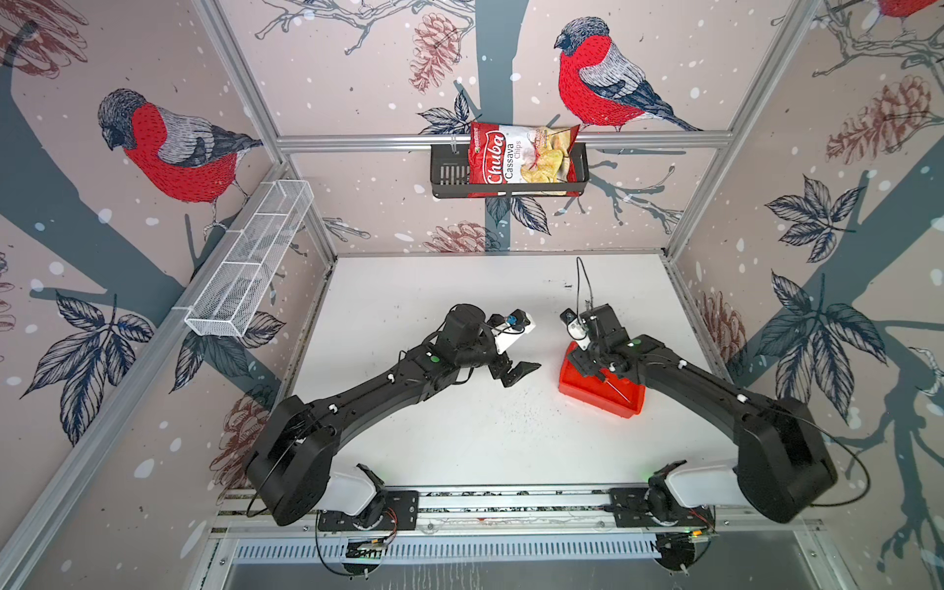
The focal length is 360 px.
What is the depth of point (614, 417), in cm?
88.0
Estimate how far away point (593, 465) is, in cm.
81.9
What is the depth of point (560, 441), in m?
0.836
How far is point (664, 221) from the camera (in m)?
1.184
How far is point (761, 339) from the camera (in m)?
0.872
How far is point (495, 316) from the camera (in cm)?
75.7
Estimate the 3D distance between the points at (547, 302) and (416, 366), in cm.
63.1
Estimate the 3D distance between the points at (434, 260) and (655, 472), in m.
0.898
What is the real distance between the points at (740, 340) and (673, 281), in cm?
29.0
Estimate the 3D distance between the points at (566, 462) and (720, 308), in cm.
62.9
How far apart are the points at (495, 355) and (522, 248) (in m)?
0.633
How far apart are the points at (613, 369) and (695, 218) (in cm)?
76.3
